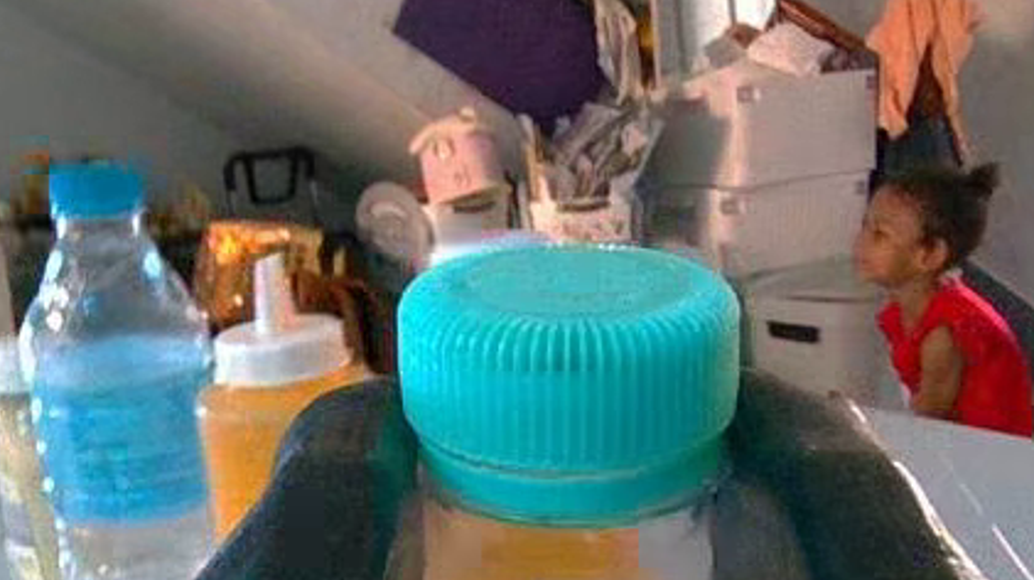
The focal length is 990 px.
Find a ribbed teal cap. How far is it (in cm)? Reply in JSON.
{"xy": [566, 372], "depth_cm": 7.8}
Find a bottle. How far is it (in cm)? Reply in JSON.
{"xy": [114, 340], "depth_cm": 33.2}
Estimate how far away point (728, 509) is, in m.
0.090
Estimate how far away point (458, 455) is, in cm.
8.3
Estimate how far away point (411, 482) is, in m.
0.084
